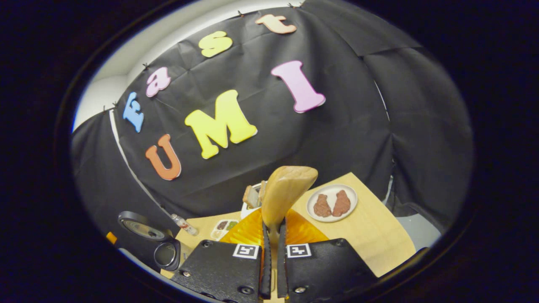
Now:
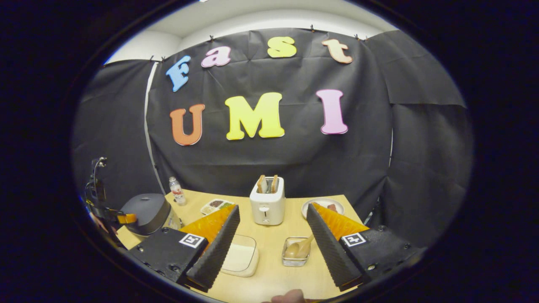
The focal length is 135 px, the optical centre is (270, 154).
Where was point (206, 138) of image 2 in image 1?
[186, 165]
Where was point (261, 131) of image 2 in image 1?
[233, 137]
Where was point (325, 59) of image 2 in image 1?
[266, 36]
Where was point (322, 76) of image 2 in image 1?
[271, 53]
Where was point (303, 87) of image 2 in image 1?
[255, 72]
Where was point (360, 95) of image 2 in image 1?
[321, 57]
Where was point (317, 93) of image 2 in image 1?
[273, 72]
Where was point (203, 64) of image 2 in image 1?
[148, 94]
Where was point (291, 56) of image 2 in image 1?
[228, 47]
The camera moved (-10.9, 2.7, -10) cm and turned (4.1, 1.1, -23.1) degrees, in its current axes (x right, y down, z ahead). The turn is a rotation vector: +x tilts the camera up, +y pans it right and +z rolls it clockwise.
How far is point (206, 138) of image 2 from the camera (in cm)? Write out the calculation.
Match in image 1: (186, 165)
Lens distortion: too large to triangulate
Estimated depth: about 80.8 cm
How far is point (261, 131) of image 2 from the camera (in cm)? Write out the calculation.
Match in image 1: (233, 137)
Lens distortion: small
Corrected for the turn = (233, 137) rotated by (-4.1, -1.1, 23.1) degrees = (238, 133)
Disparity in x = 238 - 261 = -23 px
Pixels from centre = 238 - 270 = -32 px
Depth = (focal length * move right - pixels from centre * move ahead) / disparity = (135 * (-10.9) - (-32) * (-10)) / (-23) = (-1471.5 - 320) / (-23) = -1791.5 / (-23) = 77.9 cm
